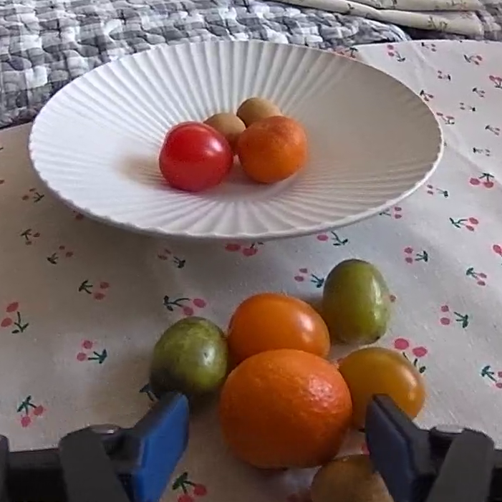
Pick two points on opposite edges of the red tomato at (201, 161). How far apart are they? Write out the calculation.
Real span ≈ 3.7 cm
Edge pixels: (162, 144), (228, 173)
Span in pixels = √((228 − 162)² + (173 − 144)²) = 72 px
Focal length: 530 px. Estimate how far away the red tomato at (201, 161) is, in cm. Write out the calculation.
Distance = focal length × real span ÷ span in pixels = 530 × 3.7 ÷ 72 = 27.2 cm
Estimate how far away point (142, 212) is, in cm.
21.5
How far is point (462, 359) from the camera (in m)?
0.206
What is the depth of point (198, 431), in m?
0.179
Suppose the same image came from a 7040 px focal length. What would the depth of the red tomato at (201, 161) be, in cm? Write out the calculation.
Distance = focal length × real span ÷ span in pixels = 7040 × 3.7 ÷ 72 = 361.8 cm
